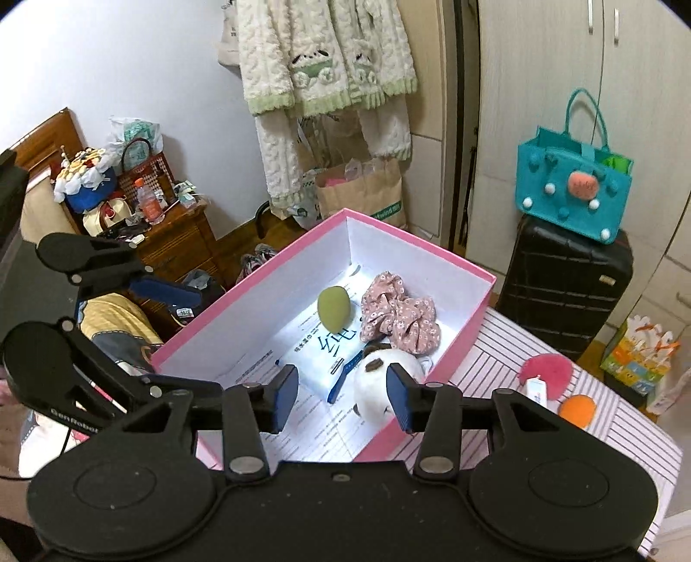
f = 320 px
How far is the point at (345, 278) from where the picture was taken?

approx. 44.0 cm

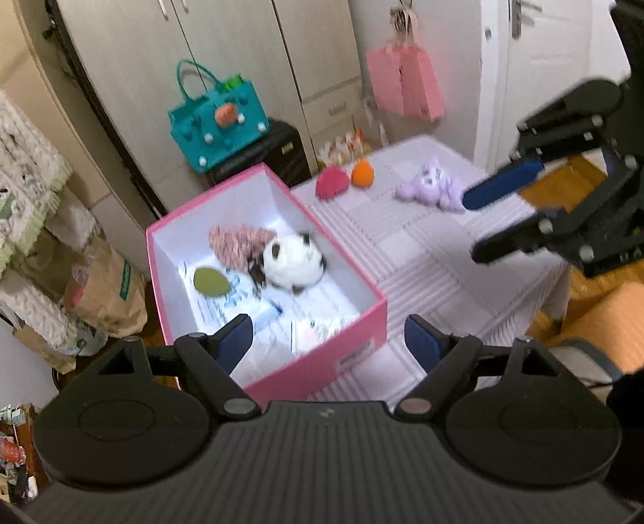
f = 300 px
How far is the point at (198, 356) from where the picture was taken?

approx. 8.4 cm

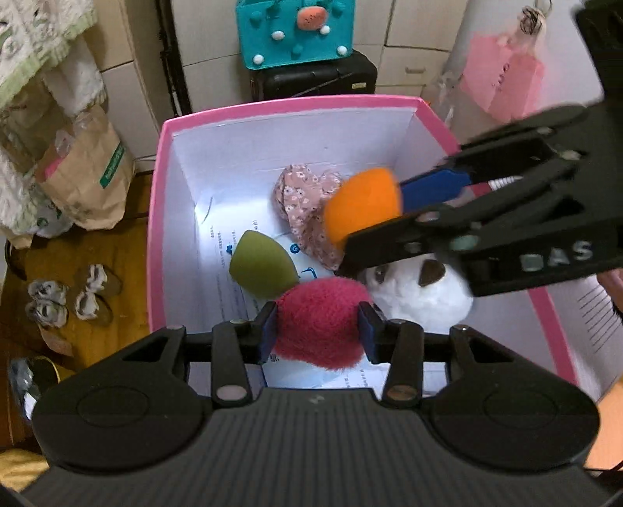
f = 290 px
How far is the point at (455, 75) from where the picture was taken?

approx. 91.4 cm

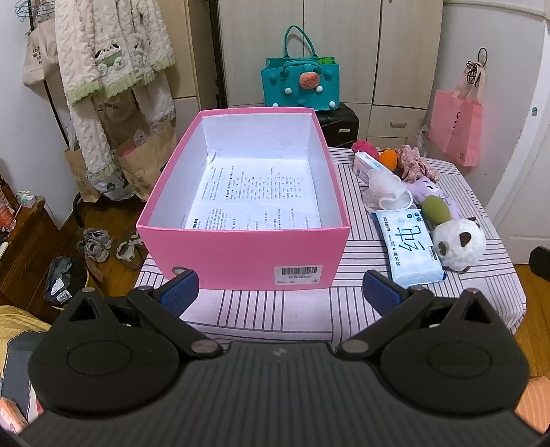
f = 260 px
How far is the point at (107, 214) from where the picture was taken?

approx. 128.1 cm

